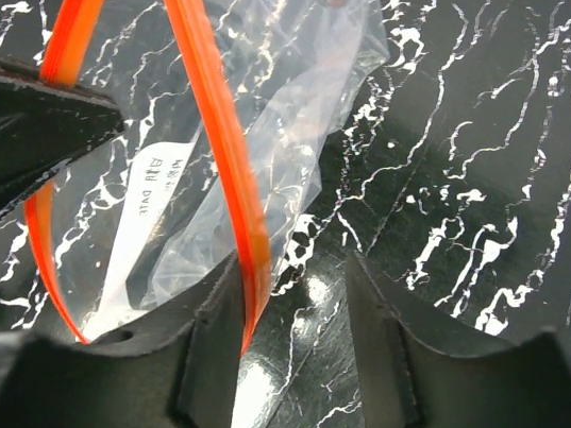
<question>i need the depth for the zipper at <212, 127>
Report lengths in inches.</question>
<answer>5 in</answer>
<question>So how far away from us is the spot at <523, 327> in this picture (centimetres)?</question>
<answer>34 cm</answer>
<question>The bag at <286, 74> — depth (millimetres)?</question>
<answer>354 mm</answer>
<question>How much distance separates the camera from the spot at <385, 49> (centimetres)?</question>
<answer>36 cm</answer>
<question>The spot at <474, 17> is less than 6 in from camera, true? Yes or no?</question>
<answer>no</answer>
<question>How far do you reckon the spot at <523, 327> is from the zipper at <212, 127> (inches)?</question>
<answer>13 in</answer>
